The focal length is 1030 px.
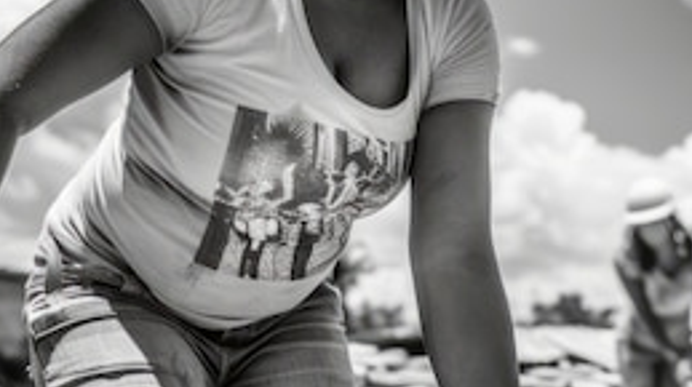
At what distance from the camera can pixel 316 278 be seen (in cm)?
198

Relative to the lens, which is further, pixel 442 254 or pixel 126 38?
pixel 442 254

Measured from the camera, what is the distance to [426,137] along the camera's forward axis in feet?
6.34

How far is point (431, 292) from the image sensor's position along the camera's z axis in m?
1.94

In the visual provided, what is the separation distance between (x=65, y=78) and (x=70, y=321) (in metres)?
0.40

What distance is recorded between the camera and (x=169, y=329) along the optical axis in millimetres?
1744

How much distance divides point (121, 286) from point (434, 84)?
66 cm

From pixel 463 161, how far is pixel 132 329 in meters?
0.66

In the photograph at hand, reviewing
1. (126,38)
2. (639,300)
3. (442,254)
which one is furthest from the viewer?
(639,300)

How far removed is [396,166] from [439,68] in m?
0.20

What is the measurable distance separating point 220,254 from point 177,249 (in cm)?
7

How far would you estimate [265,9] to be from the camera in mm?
1722

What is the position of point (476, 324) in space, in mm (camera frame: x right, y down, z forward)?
(243, 241, 1903)

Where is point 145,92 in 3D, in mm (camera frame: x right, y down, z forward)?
(-345, -178, 1819)

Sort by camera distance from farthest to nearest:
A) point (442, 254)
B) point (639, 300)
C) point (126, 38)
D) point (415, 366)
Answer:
point (415, 366) → point (639, 300) → point (442, 254) → point (126, 38)

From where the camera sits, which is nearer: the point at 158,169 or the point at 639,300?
the point at 158,169

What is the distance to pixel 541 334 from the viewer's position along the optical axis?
14512 mm

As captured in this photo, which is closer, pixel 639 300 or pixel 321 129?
pixel 321 129

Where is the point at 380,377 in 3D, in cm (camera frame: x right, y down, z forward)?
(37, 191, 1086)

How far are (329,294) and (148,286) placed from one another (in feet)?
1.30

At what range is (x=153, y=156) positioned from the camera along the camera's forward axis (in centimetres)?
181

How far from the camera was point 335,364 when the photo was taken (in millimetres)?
1935

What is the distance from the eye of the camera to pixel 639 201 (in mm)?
6752
